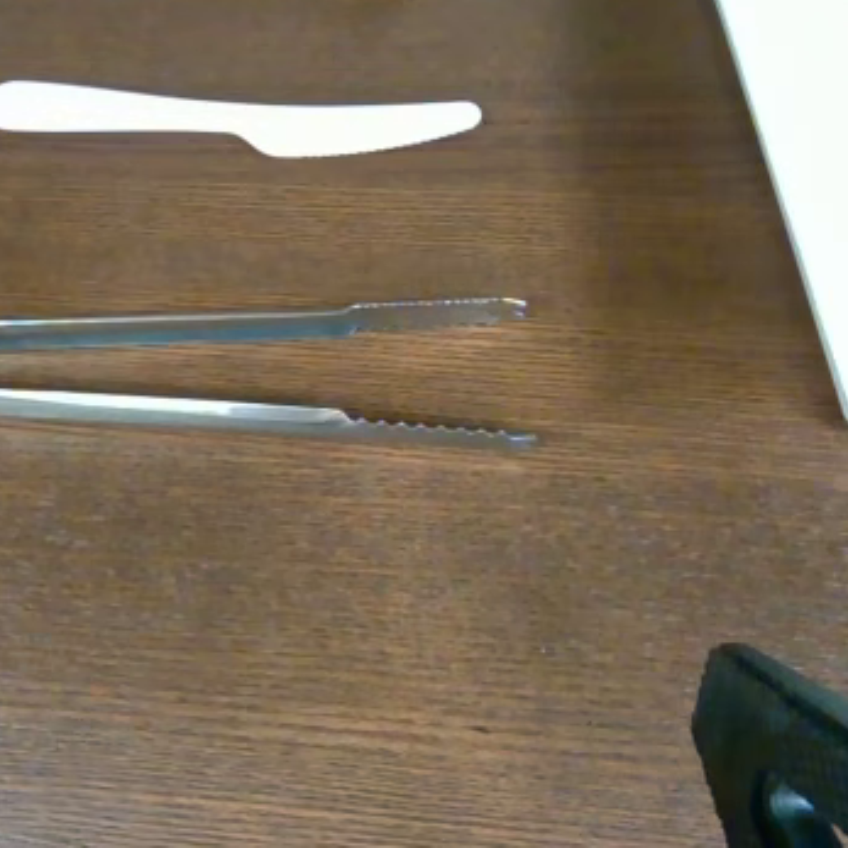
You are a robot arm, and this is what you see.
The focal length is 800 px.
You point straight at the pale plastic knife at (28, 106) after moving 10.9 cm to the left and 4.5 cm up.
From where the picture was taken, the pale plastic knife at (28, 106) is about 28.6 cm away.
